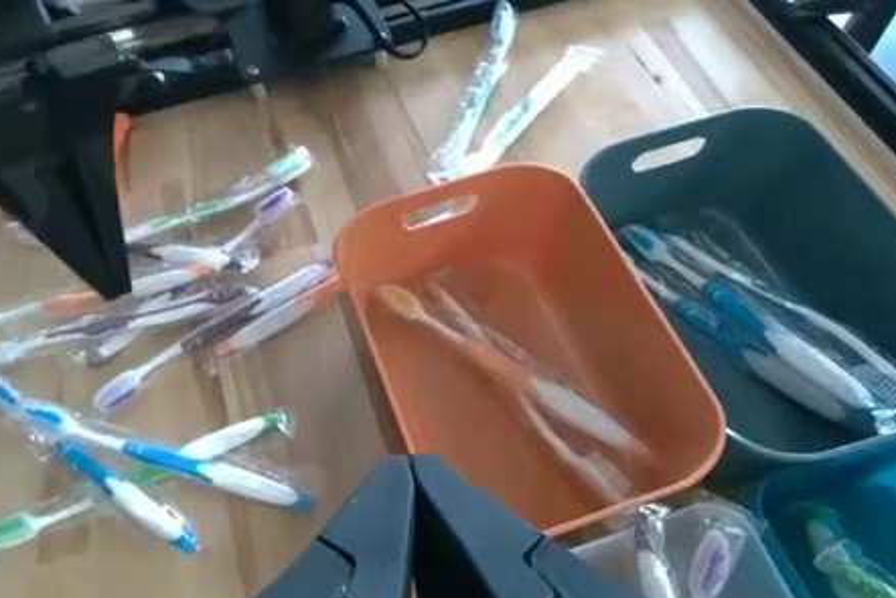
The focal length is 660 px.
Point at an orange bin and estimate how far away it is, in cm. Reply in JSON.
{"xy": [501, 230], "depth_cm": 41.5}
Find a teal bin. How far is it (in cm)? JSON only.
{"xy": [769, 173], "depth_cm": 40.5}
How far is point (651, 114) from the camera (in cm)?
49.7
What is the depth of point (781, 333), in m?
0.35
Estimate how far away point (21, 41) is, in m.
0.20
